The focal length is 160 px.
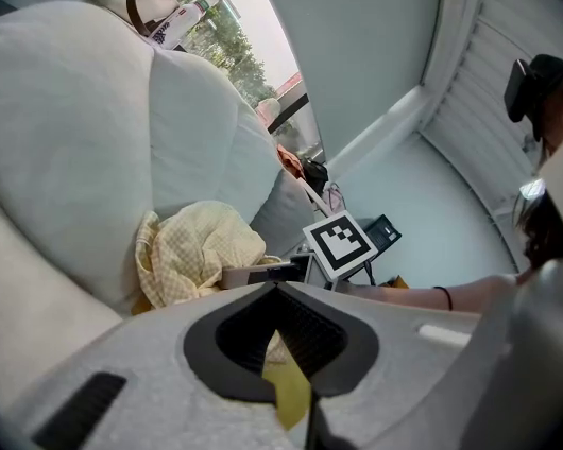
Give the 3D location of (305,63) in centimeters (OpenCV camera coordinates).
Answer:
(12.4, -76.9, 53.9)

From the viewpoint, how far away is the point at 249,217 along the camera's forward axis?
446mm

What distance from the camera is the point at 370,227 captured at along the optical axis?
204.3 centimetres

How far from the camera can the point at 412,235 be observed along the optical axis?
2153mm

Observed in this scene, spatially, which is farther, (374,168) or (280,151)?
(374,168)

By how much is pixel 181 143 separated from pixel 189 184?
71 millimetres

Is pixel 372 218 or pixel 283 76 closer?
pixel 283 76

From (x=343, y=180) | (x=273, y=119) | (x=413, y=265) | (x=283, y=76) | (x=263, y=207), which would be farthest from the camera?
(x=413, y=265)

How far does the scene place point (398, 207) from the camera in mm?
2249

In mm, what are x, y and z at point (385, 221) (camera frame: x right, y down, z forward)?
(1406, -25, 1977)

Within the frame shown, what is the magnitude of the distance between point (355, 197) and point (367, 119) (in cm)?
137.9

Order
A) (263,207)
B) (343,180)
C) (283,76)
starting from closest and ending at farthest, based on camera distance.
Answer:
(263,207) < (283,76) < (343,180)

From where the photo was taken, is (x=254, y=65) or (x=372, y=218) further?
(x=372, y=218)

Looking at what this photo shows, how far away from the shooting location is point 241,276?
7.53 inches

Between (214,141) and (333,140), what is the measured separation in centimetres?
133.3

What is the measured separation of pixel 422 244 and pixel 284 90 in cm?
281.1

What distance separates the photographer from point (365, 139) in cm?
151.6

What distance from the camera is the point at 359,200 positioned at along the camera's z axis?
2474mm

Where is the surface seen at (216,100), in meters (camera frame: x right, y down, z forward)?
(-0.129, -0.244, 0.245)

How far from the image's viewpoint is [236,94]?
12.05 inches

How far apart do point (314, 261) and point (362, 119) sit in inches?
67.13

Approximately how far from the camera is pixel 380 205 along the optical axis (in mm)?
2354

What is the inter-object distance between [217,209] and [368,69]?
53.20 inches
